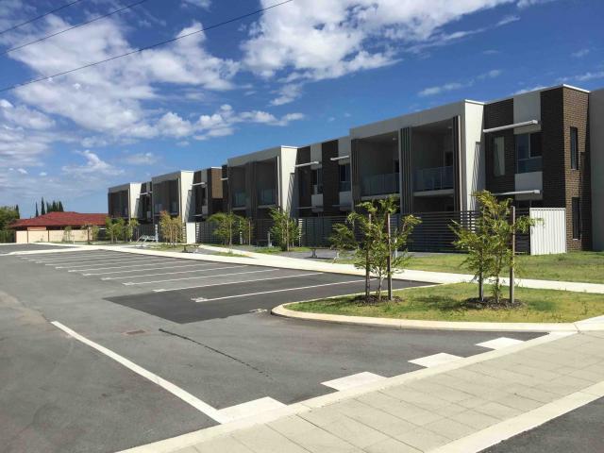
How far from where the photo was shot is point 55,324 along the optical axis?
10359mm

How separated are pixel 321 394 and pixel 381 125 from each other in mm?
27714

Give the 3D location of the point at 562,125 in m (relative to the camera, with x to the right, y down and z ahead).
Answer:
(11.76, -4.53, 23.50)

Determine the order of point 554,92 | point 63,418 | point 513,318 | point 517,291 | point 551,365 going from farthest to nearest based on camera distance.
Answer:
point 554,92, point 517,291, point 513,318, point 551,365, point 63,418

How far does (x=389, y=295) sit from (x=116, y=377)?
20.8 feet

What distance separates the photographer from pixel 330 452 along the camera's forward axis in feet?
13.5

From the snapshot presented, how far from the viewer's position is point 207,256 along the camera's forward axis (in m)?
29.9

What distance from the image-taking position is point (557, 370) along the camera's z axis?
628cm

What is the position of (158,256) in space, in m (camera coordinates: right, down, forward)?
(-9.00, 1.86, 32.59)

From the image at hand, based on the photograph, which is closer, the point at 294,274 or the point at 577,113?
the point at 294,274

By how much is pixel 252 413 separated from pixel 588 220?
24337 millimetres

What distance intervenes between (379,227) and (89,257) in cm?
2643

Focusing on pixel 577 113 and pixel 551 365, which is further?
pixel 577 113

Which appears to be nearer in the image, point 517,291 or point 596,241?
point 517,291

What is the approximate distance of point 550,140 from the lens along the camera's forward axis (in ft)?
78.9

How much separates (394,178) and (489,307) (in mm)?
22933

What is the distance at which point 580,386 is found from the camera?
5.69 meters

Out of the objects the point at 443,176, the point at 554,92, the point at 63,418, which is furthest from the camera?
the point at 443,176

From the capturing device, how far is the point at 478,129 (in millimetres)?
27016

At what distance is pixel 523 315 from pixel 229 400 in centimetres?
606

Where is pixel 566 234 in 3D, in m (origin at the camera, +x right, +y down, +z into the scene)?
(12.15, 0.37, 23.92)

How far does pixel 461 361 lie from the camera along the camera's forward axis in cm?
670

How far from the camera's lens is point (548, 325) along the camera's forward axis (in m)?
8.61
